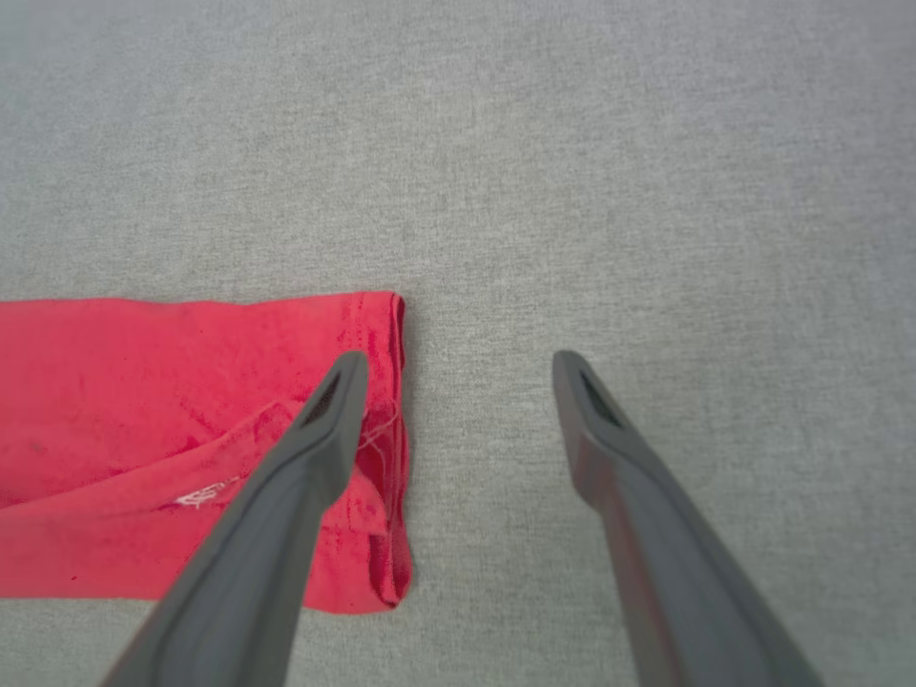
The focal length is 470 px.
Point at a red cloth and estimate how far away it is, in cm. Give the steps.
Position in the image: (67, 423)
Opposite edges: (127, 301), (127, 596)
Apparent span = 596 - 301 = 295 px
True span: about 12.5 cm
Distance = focal length * true span / apparent span = 470 * 12.5 / 295 = 19.9 cm
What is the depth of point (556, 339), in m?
0.18
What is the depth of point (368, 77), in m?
0.23
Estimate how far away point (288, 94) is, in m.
0.23
